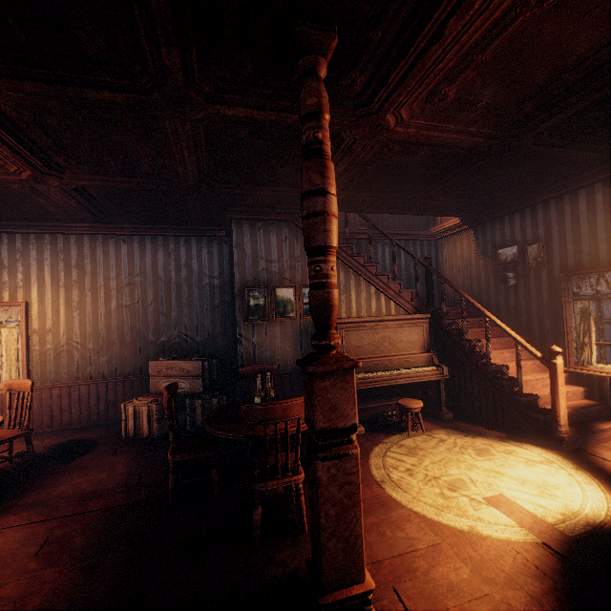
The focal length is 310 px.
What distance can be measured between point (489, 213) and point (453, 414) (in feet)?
13.8

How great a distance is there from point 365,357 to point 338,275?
5.54 ft

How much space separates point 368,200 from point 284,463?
14.7ft

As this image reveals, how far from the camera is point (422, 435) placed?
4680 mm

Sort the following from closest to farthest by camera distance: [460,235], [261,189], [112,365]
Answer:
[261,189] < [112,365] < [460,235]

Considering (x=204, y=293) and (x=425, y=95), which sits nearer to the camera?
(x=425, y=95)

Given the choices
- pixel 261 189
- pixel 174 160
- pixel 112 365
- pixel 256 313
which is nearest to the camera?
pixel 174 160

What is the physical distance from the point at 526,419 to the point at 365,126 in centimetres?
464

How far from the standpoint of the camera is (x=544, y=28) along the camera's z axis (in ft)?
7.22

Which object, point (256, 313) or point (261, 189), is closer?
point (261, 189)

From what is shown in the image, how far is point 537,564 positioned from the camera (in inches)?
91.0

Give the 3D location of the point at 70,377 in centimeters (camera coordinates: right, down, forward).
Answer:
(-455, 139, 591)

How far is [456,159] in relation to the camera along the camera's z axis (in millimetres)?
4129

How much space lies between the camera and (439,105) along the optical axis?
299 cm

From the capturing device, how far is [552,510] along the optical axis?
113 inches

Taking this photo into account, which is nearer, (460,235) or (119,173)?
(119,173)

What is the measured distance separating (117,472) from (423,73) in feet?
18.5

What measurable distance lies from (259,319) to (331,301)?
12.2 ft

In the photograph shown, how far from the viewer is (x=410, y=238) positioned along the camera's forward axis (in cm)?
792

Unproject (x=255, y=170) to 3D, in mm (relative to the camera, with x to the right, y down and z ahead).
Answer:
(-680, -1833, 4145)

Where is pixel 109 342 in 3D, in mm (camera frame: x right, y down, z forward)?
(-3923, 735, 6109)

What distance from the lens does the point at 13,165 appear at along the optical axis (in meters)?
3.72

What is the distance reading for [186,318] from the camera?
6.51 m
